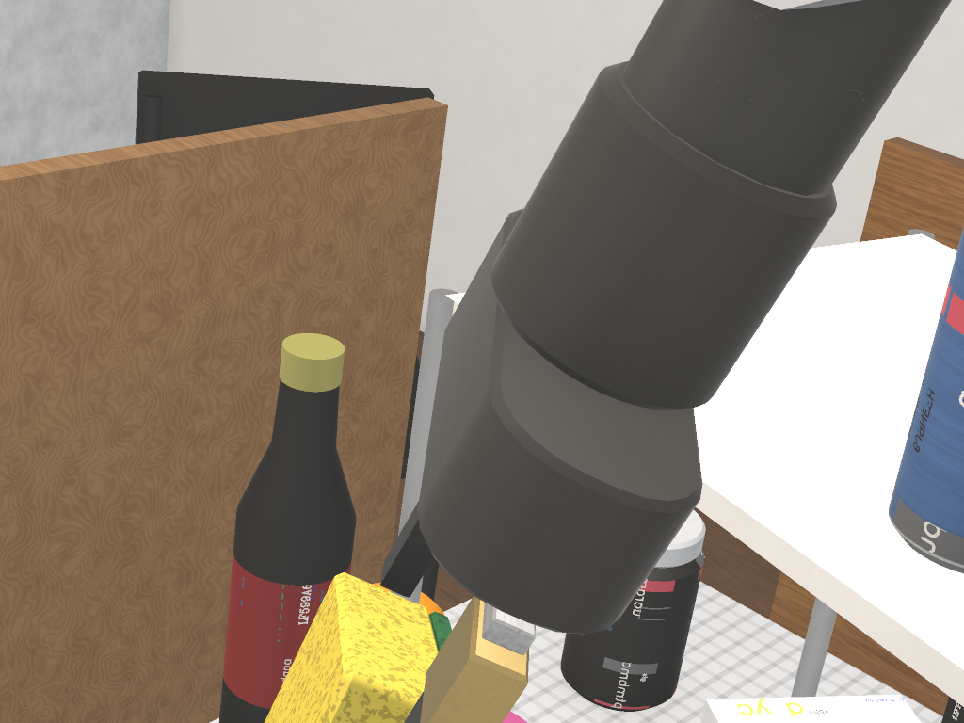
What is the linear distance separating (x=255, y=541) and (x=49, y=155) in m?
3.038

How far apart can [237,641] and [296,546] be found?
0.071 metres

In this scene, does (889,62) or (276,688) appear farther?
(276,688)

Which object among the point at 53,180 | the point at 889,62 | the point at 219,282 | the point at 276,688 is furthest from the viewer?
the point at 219,282

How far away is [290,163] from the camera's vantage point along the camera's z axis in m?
1.091

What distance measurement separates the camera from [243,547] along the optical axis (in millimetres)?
833

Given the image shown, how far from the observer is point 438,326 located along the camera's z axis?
0.667 meters

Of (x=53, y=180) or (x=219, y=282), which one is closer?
(x=53, y=180)

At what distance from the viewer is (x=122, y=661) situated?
1.152 meters

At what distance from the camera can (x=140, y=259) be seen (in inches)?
40.45

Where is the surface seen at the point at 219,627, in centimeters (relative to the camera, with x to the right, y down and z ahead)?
(-18.9, 19.1, 121.4)

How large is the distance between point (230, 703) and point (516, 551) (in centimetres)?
56.4

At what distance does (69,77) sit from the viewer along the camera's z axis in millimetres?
3669

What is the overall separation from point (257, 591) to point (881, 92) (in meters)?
0.554

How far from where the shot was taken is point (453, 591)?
2815mm

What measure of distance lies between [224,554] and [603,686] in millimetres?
346

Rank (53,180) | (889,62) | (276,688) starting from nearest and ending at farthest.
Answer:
(889,62)
(276,688)
(53,180)

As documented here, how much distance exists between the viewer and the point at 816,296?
2.370 feet

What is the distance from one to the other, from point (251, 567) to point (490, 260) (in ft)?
1.468

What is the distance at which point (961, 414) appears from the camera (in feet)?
1.644

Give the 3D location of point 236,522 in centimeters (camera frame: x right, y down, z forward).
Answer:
(-12.2, 8.0, 83.9)

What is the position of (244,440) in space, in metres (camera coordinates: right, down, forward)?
(-0.163, 0.054, 1.158)
